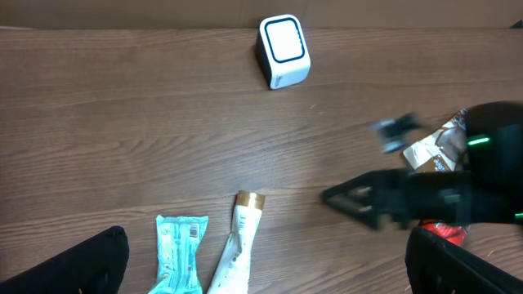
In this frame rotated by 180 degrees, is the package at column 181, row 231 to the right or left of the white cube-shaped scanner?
Right.
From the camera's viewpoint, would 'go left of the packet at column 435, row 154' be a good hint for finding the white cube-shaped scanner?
Yes.
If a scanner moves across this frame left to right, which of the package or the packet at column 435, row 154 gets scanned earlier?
The package.
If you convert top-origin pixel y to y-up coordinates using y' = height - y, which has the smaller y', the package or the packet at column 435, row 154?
The package.
